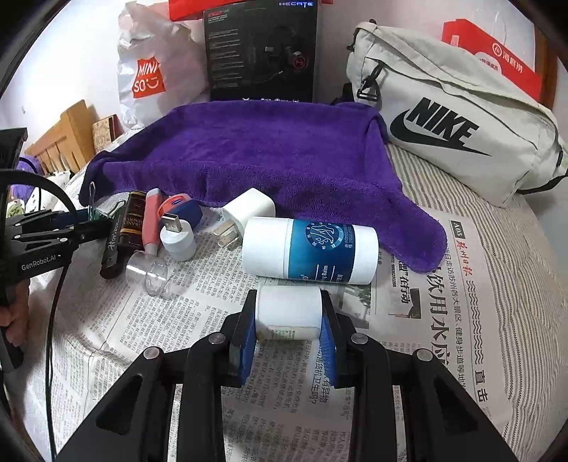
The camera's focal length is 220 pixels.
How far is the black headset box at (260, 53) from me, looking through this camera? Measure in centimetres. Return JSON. {"estimate_cm": 27.7}
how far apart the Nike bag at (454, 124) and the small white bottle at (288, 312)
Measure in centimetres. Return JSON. {"estimate_cm": 28.2}
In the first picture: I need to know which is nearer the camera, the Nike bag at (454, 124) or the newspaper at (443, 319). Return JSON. {"estimate": "newspaper"}
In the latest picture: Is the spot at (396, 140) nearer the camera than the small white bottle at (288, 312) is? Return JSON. {"estimate": false}
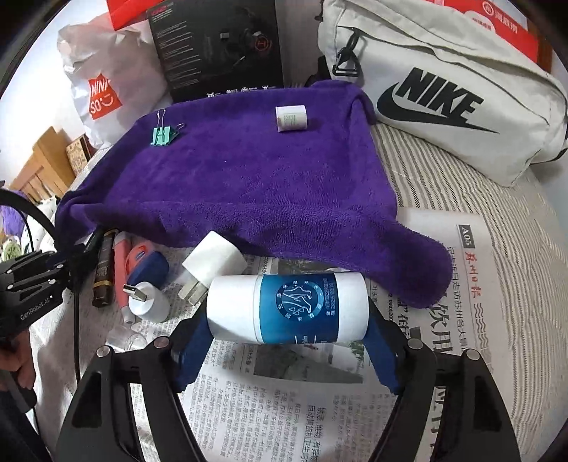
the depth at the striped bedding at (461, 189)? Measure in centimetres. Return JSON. {"estimate_cm": 16.5}
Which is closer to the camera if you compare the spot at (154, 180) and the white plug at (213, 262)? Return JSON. {"estimate": "white plug at (213, 262)"}
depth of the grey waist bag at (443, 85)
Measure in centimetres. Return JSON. {"estimate_cm": 13.4}
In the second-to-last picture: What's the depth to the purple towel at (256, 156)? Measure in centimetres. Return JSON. {"estimate_cm": 22.8}
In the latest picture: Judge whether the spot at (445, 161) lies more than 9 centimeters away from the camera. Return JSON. {"estimate": true}
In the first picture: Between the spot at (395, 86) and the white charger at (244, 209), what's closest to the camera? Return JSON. {"estimate": "white charger at (244, 209)"}
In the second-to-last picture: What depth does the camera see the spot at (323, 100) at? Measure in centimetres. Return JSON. {"estimate_cm": 40.6}
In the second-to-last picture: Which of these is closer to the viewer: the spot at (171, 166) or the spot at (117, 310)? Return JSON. {"estimate": "spot at (117, 310)"}
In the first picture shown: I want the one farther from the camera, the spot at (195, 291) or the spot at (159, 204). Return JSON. {"estimate": "spot at (159, 204)"}
